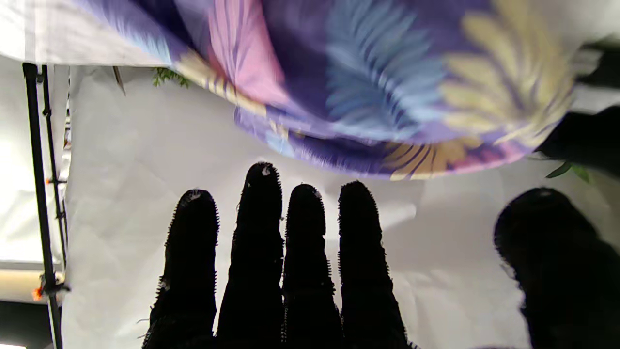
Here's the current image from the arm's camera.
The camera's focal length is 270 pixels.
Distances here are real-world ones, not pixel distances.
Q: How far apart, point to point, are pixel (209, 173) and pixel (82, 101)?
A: 36.8 cm
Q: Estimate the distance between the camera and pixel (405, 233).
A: 80.7 cm
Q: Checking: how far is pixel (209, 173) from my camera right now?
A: 65.4 cm
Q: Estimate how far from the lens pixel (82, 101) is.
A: 65.3 cm
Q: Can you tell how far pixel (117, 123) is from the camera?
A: 65.8 cm
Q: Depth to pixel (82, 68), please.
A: 65.0 cm
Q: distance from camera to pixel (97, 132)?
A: 65.8 cm
